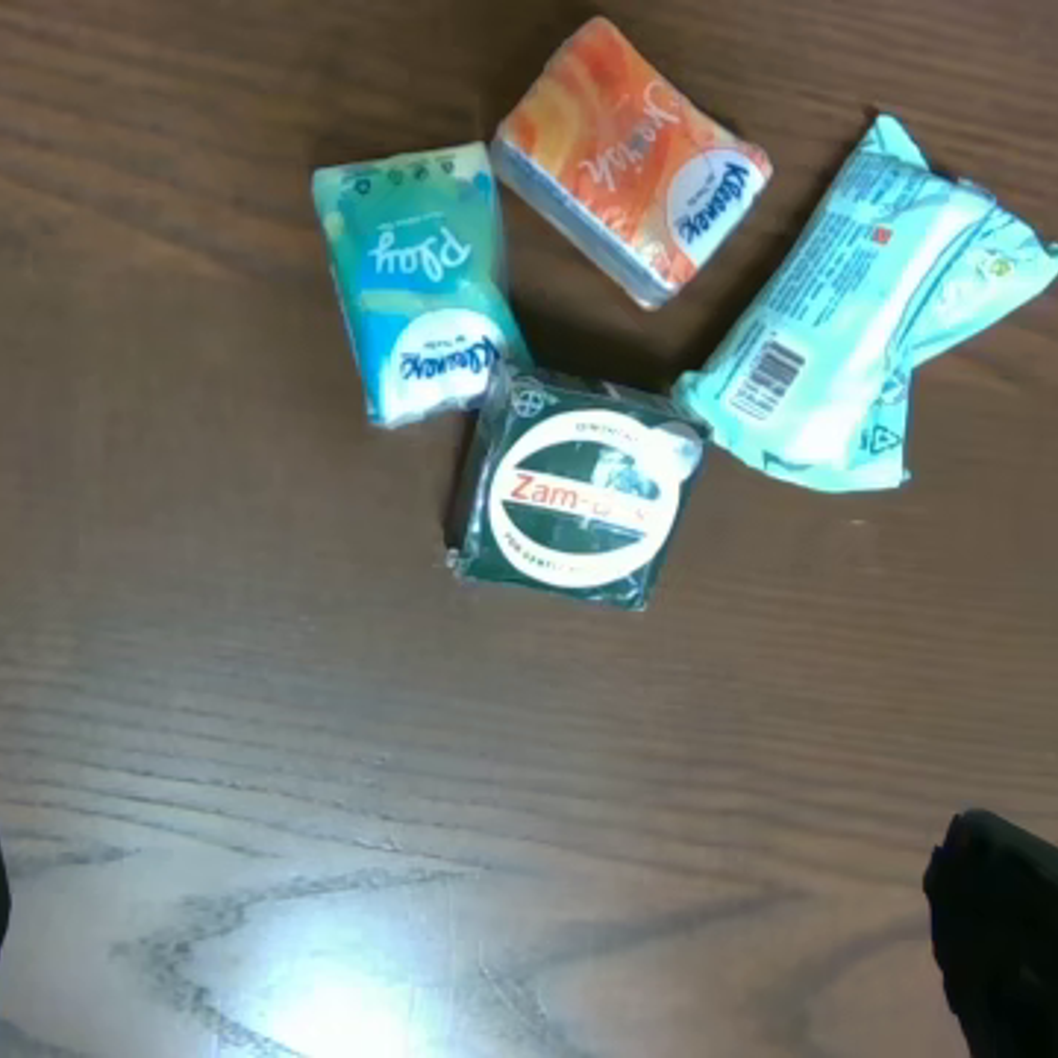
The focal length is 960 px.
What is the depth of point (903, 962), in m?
0.330
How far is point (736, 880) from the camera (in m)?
0.322
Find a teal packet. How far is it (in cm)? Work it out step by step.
Position in the image: (915, 263)
Opposite edges: (762, 469), (977, 185)
Apparent size = √((977 - 762)² + (469 - 185)²) = 356 px
Real size ≈ 10.8 cm
Distance = focal length × real size / apparent size = 960 × 10.8 / 356 = 29.1 cm
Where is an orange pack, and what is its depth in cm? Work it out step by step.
Position in the image: (642, 177)
Opposite edges: (535, 86), (721, 243)
Apparent size = √((721 - 535)² + (243 - 86)²) = 243 px
Real size ≈ 7.3 cm
Distance = focal length × real size / apparent size = 960 × 7.3 / 243 = 28.8 cm
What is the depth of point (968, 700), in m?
0.333
